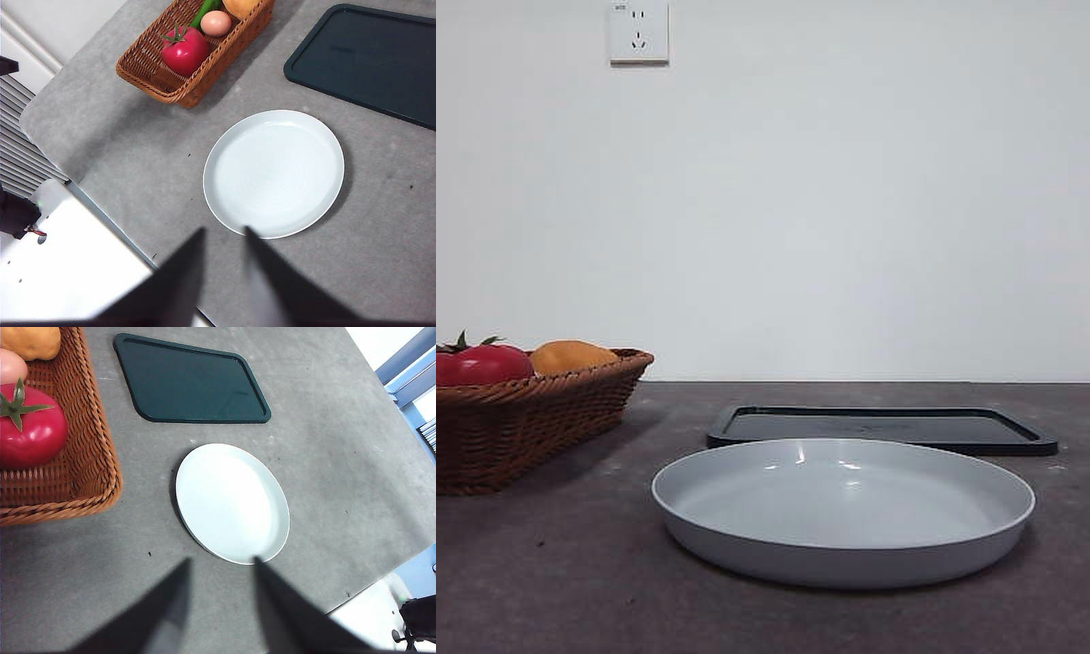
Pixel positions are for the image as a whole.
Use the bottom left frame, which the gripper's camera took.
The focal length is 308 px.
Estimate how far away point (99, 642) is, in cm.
7.0
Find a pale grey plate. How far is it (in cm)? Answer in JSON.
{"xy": [232, 501], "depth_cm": 44.7}
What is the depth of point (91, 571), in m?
0.314
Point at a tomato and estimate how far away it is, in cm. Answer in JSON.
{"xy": [30, 429], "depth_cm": 27.5}
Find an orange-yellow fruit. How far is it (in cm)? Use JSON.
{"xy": [30, 339], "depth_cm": 34.2}
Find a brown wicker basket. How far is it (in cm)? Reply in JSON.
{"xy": [92, 443], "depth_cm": 32.3}
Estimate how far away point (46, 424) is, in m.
0.284
